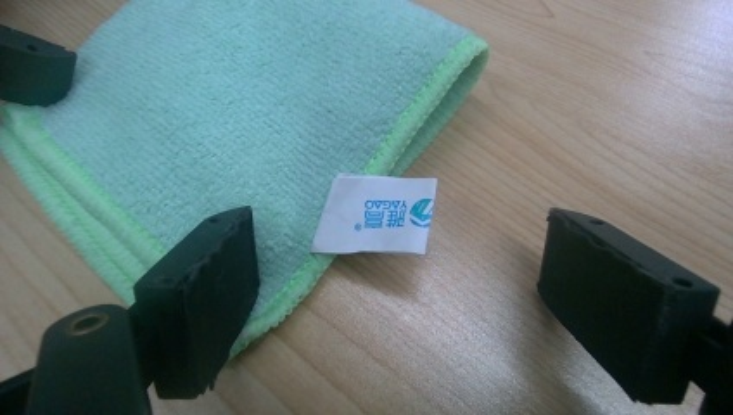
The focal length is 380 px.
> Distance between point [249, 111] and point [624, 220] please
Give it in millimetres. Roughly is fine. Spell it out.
one hundred fourteen millimetres
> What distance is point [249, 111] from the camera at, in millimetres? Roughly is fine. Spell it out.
one hundred four millimetres
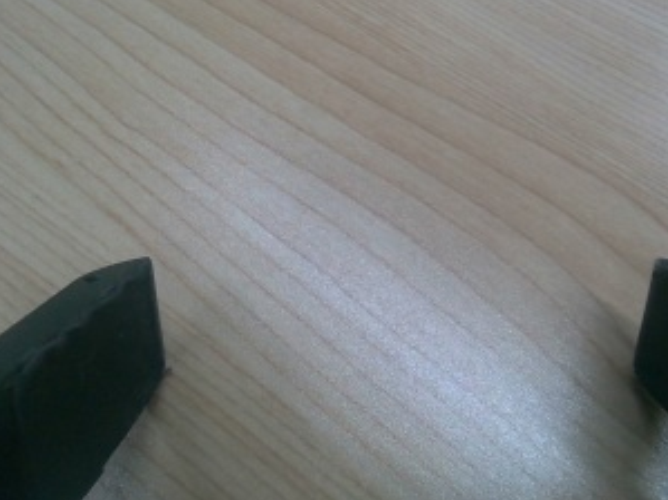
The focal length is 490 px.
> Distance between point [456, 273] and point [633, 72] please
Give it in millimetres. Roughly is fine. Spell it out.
eighty millimetres
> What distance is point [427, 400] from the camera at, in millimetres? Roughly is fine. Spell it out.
ninety-four millimetres
